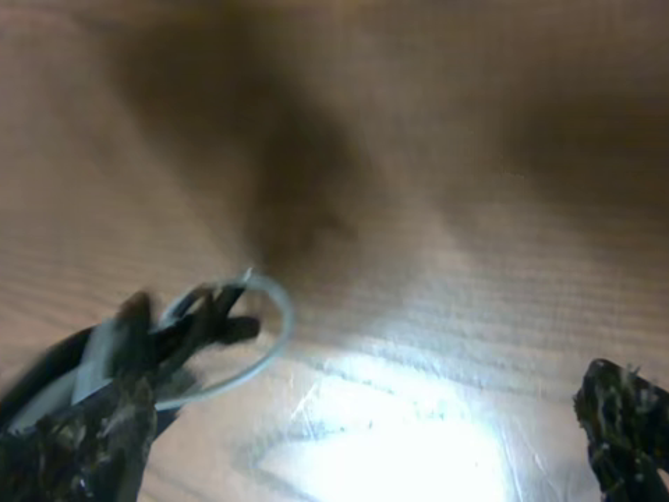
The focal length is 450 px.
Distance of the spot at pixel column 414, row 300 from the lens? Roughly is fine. The depth of the spot at pixel column 414, row 300 is 198 millimetres.
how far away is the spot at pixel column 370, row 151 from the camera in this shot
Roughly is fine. The camera depth at the spot at pixel column 370, row 151 is 205 millimetres.
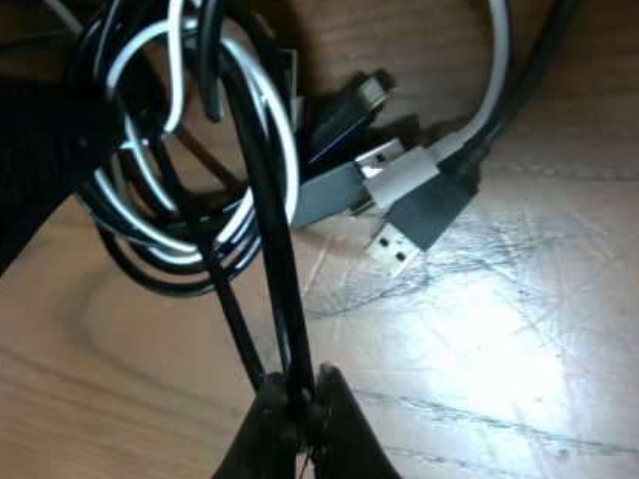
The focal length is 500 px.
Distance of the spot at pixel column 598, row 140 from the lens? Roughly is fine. The depth of the spot at pixel column 598, row 140 is 116 millimetres.
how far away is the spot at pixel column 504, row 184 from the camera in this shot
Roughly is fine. The camera depth at the spot at pixel column 504, row 184 is 127 millimetres.
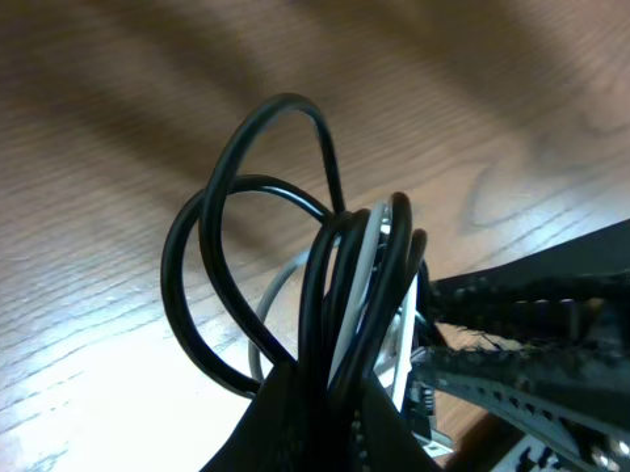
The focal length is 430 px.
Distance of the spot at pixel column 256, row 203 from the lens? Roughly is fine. The depth of the spot at pixel column 256, row 203 is 246 millimetres.
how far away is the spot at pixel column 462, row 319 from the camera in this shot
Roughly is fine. The camera depth at the spot at pixel column 462, row 319 is 153 millimetres.
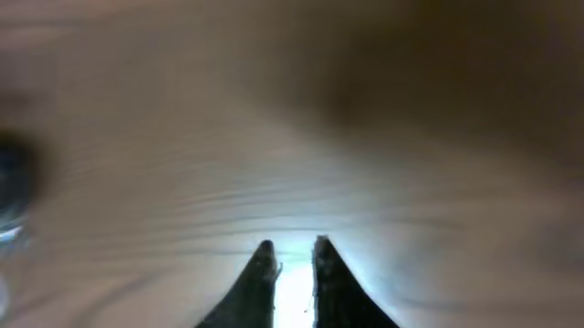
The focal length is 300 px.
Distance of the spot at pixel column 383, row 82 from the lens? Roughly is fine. The depth of the spot at pixel column 383, row 82 is 172 millimetres.
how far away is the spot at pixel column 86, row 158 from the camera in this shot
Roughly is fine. The camera depth at the spot at pixel column 86, row 158 is 213 millimetres.
